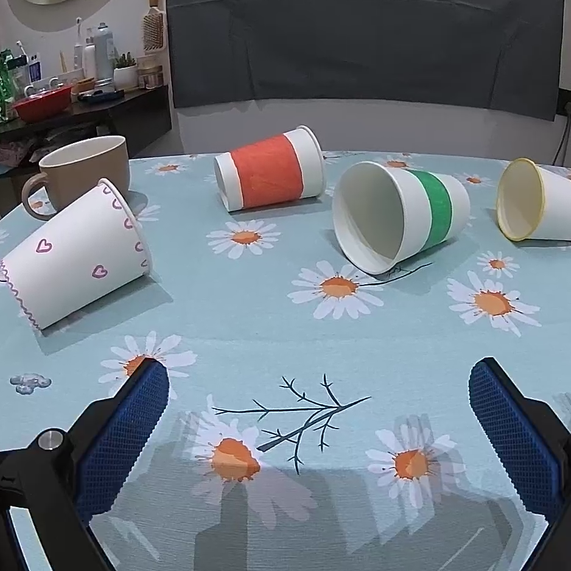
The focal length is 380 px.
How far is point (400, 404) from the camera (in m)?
0.17
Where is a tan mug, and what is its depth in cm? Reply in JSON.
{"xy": [87, 177], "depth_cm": 30.4}
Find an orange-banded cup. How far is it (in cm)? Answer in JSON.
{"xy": [269, 177], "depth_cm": 32.1}
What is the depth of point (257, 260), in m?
0.27
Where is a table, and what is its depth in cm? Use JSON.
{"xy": [257, 311], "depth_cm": 22.4}
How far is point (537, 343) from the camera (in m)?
0.20
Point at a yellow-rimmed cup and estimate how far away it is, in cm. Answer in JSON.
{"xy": [549, 210], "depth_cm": 26.2}
